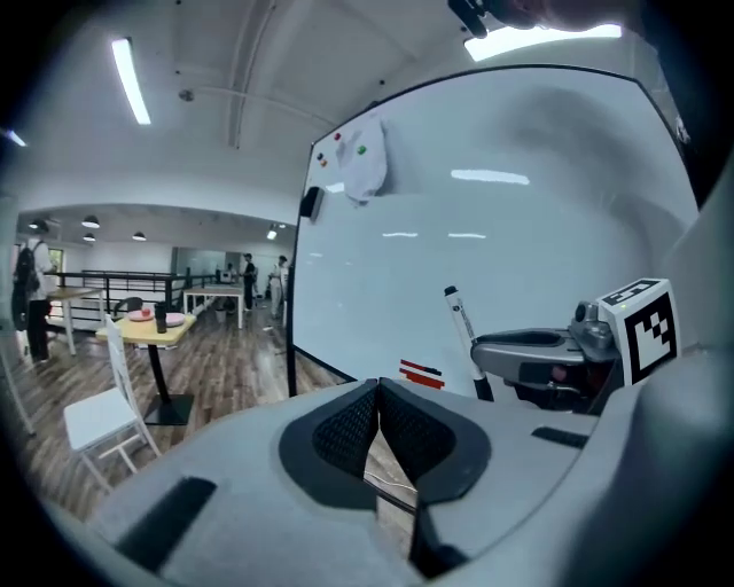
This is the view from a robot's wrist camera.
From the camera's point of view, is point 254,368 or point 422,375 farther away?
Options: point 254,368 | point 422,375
point 254,368
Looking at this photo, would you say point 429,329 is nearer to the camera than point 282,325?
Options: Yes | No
Yes
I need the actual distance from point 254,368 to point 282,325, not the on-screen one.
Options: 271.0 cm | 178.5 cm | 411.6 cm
178.5 cm
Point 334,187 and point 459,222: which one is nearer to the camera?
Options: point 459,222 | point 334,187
point 459,222
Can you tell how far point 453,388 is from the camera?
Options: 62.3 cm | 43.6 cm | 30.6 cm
30.6 cm
